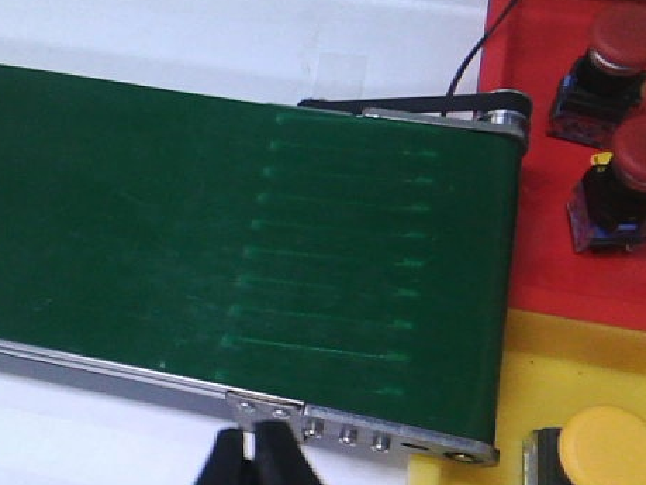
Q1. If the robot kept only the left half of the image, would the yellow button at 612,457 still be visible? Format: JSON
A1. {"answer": "no"}

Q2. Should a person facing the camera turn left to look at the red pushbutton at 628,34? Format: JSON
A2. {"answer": "yes"}

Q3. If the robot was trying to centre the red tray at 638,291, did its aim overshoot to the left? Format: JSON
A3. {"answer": "yes"}

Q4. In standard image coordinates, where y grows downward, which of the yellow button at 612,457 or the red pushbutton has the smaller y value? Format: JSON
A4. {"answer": "the red pushbutton"}

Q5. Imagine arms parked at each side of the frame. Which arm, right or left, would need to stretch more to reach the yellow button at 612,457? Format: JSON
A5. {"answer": "left"}

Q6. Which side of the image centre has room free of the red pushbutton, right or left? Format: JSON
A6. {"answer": "left"}

